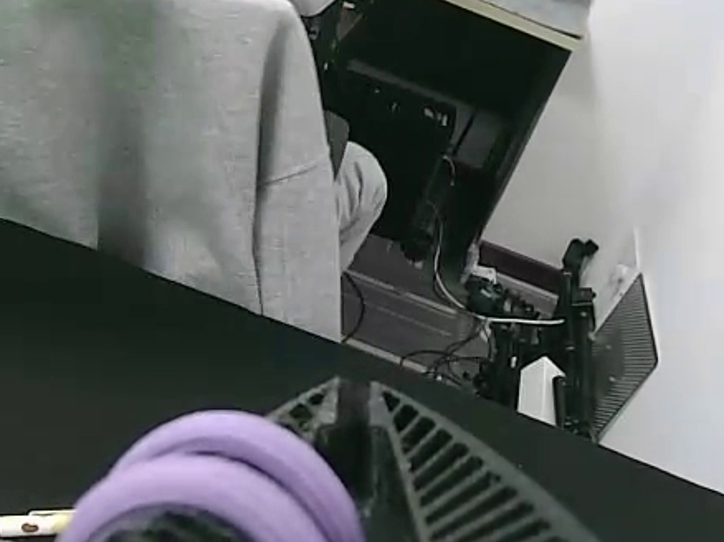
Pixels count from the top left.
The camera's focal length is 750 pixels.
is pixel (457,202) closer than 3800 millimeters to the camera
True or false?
true
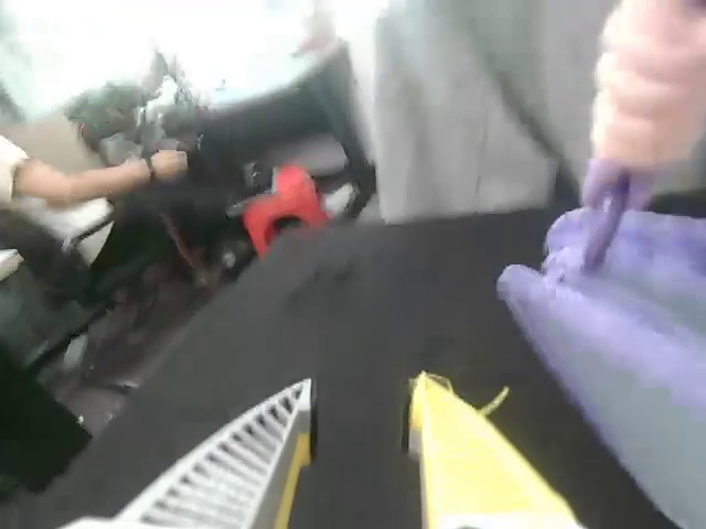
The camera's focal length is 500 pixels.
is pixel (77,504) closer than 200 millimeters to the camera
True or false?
false
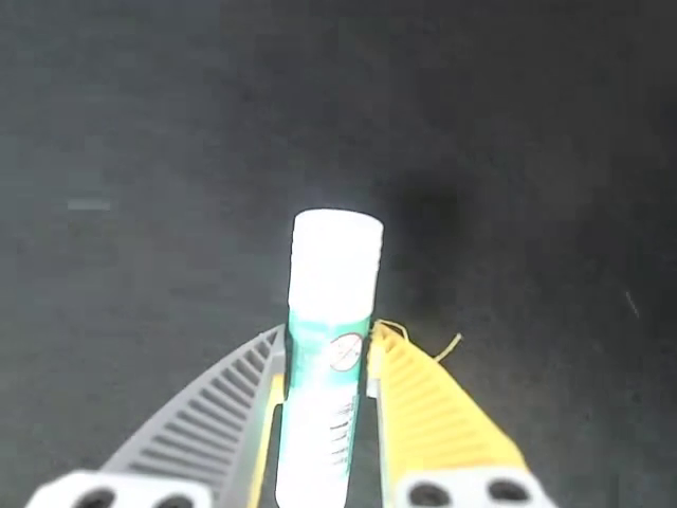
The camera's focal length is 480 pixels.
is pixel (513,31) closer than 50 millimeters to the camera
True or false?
false
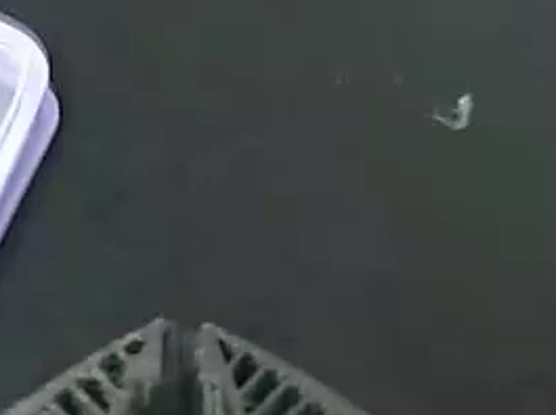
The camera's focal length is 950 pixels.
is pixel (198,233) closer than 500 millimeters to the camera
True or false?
true
